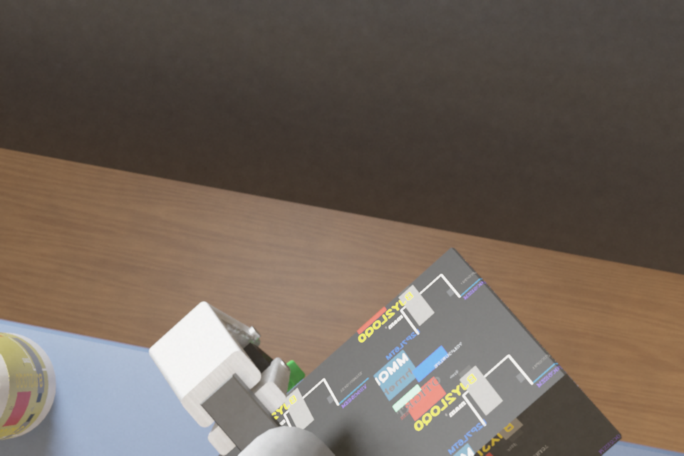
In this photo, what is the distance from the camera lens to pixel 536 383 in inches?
15.86

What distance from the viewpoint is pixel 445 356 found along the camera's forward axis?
440 mm

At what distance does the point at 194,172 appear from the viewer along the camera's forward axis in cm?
142.5

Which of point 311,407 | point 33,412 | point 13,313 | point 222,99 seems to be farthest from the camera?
point 13,313

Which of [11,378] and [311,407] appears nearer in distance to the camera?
[311,407]

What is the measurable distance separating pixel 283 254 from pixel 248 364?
1.150 meters

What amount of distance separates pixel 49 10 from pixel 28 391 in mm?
260

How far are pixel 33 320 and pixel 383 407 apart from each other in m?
1.158

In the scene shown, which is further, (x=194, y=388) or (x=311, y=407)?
(x=311, y=407)

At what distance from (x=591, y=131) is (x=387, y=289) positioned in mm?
720

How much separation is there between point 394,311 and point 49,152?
1.095 meters

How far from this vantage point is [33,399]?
2.129 feet

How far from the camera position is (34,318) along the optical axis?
1.528 metres

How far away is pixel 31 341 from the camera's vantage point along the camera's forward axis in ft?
2.254

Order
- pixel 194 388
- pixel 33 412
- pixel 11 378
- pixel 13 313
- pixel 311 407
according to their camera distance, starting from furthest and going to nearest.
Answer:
1. pixel 13 313
2. pixel 33 412
3. pixel 11 378
4. pixel 311 407
5. pixel 194 388

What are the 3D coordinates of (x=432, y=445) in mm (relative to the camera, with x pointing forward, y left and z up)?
(415, -31, -74)

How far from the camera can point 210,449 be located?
67.9cm

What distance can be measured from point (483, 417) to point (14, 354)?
0.311 metres

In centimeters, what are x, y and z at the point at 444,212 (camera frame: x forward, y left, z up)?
(135.0, -11.4, 1.7)

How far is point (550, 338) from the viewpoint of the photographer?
149.3 cm

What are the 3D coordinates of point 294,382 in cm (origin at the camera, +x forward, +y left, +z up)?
(40.7, 1.6, -5.2)

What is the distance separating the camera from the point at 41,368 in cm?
66.6
